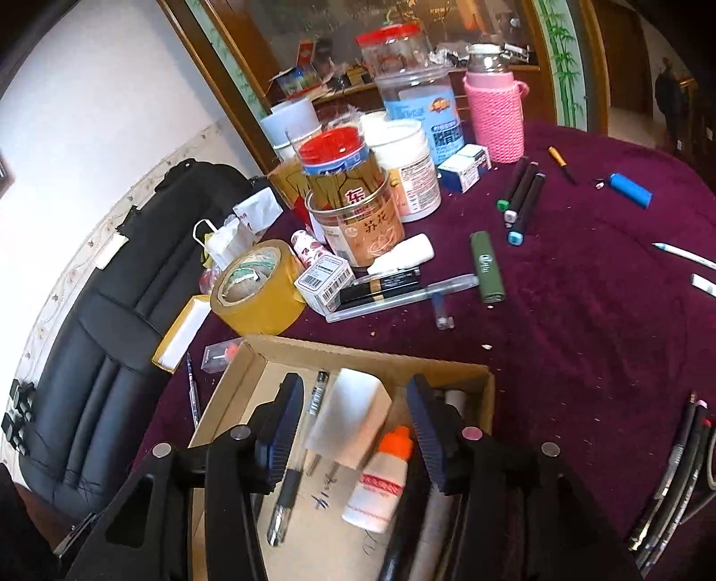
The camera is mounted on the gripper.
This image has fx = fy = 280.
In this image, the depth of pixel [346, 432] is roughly 14.3 cm.
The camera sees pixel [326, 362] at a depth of 20.5 cm.
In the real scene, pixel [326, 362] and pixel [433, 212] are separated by 21.9 cm, point to point.
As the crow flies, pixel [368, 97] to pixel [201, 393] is 116.8 cm.
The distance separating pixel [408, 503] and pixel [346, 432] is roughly 6.1 cm.
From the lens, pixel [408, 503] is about 13.2 cm away.
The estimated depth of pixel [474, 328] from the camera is 20.3 cm.
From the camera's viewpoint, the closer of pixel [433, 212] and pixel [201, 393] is pixel [201, 393].
